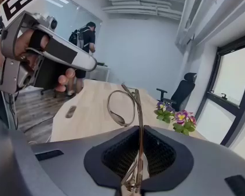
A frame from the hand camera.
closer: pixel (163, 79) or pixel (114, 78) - pixel (163, 79)
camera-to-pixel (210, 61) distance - 92.0 cm
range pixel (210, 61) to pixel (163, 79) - 142.7 cm
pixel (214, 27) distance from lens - 56.5 cm
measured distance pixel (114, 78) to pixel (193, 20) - 275.5 cm
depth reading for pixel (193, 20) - 72.1 cm
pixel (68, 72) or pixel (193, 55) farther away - pixel (193, 55)
